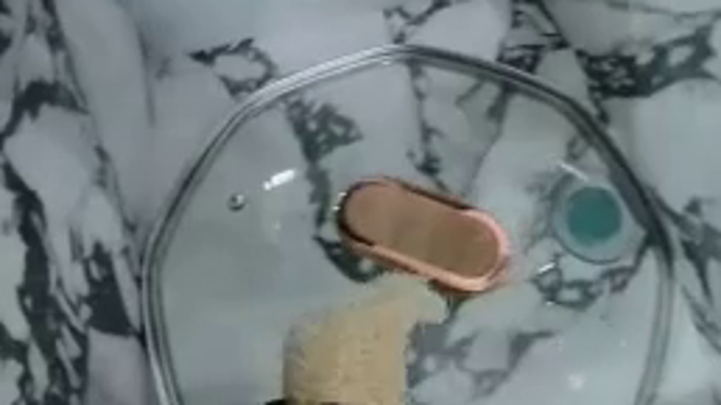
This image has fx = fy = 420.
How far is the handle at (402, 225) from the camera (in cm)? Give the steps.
Physical size: about 7.2 cm
Opposite edges: (341, 202), (507, 267)
Apparent size = sqrt((507 - 341)^2 + (267 - 202)^2) = 178 px
Depth = focal length * physical size / apparent size = 420 * 7.2 / 178 = 17.0 cm
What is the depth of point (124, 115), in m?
0.261
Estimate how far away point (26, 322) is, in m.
0.146
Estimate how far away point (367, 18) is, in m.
0.316
